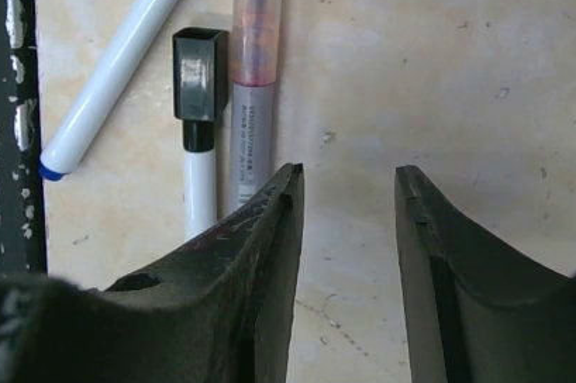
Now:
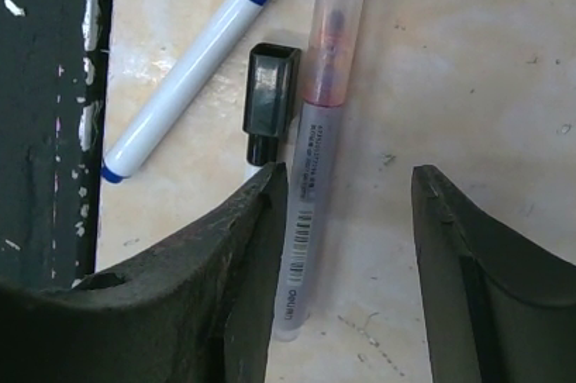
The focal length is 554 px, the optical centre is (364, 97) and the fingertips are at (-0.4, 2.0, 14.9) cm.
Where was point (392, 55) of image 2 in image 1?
[320, 30]
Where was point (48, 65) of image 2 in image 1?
out of view
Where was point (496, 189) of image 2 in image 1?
[439, 159]
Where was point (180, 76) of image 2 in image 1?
[107, 67]
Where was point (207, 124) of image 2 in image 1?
[143, 114]
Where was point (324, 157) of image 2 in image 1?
[259, 137]
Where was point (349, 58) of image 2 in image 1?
[276, 35]
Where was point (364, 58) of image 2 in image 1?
[291, 34]
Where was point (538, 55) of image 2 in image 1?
[468, 19]
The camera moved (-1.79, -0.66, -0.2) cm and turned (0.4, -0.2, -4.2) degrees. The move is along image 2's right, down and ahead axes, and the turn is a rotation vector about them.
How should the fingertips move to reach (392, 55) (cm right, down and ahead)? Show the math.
Same point in image 1: (320, 30)
Lens distortion: small
With the camera's turn undone = (320, 30) rotated by (-0.4, 0.2, 4.2) degrees = (327, 31)
Shift in x = 327 - 392 = -65 px
Pixels from centre = 327 - 364 = -37 px
Depth = (focal length * move right - pixels from centre * move ahead) / shift = (554 * (-1.79) - (-37) * (-0.2)) / (-65) = (-991.66 - 7.4) / (-65) = -999.06 / (-65) = 15.4 cm
Right of the camera = (x - centre x) * depth / focal length = (392 - 364) * 15.4 / 554 = 0.8 cm
Down from the camera = (y - centre y) * depth / focal length = (55 - 97) * 15.4 / 554 = -1.2 cm
Offset = (right, down, depth) - fingertips = (0.8, -1.2, 15.4) - (-0.4, 2.0, 14.9) = (1.2, -3.2, 0.5) cm
Between the fingers? no
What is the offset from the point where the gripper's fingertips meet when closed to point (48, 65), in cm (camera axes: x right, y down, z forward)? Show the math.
Same point in image 1: out of view, so can't triangulate
Estimated depth: about 15.9 cm
Right of the camera = (x - centre x) * depth / focal length = (48 - 364) * 15.9 / 554 = -9.1 cm
Down from the camera = (y - centre y) * depth / focal length = (65 - 97) * 15.9 / 554 = -0.9 cm
Offset = (right, down, depth) - fingertips = (-9.1, -0.9, 15.9) - (-0.4, 2.0, 14.9) = (-8.7, -2.9, 1.0) cm
Between the fingers? no
